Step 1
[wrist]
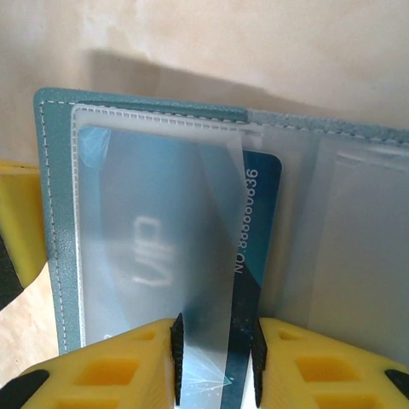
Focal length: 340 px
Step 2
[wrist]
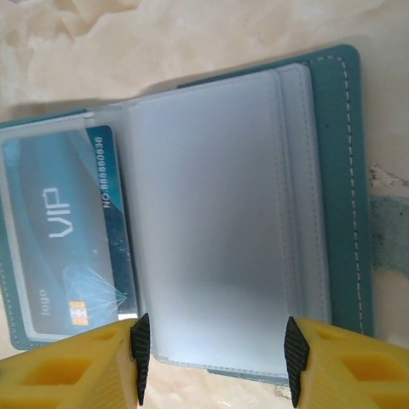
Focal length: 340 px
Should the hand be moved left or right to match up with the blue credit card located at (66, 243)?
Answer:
Left
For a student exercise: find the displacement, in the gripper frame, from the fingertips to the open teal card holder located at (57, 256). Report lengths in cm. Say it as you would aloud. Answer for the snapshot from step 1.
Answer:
Left five centimetres, up one centimetre and forward two centimetres
